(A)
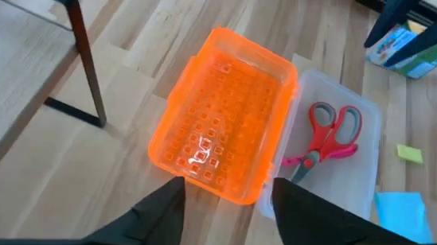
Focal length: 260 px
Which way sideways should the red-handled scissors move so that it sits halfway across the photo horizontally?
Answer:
Left
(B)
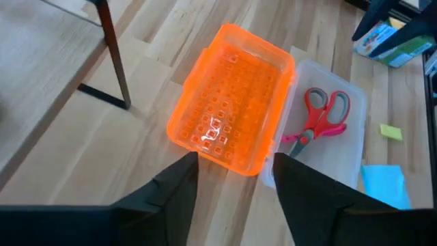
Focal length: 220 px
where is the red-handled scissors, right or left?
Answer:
Right
